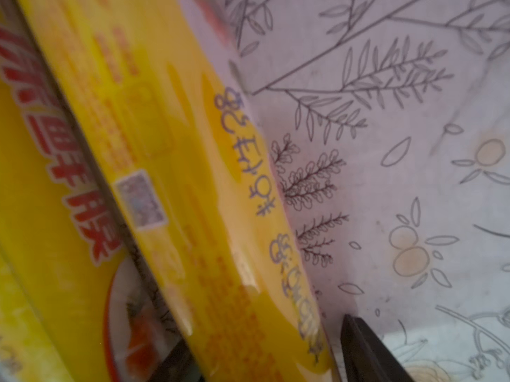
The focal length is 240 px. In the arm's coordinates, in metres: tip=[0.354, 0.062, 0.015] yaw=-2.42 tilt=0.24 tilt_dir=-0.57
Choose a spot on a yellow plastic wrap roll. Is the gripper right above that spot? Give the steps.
Yellow plastic wrap roll: pixel (43, 285)
Spot straight below the gripper: (277, 334)
Error right in the image ~ -0.064 m
Error up in the image ~ 0.033 m
Image right, in the arm's axes = (cos(yaw), sin(yaw)) = (cos(-2.42), sin(-2.42)) = (-0.751, -0.661)
Image up, in the arm's axes = (-sin(yaw), cos(yaw)) = (0.661, -0.751)
Move = error right * image right + error up * image up = -0.064 * (-0.751, -0.661) + 0.033 * (0.661, -0.751) = (0.070, 0.018) m
New position = tip + move = (0.354, 0.062) + (0.070, 0.018) = (0.424, 0.080) m
Length of the move = sqrt(0.070**2 + 0.018**2) = 0.072 m
Lined up (within 0.02 m)? 0.072 >= 0.02, so no
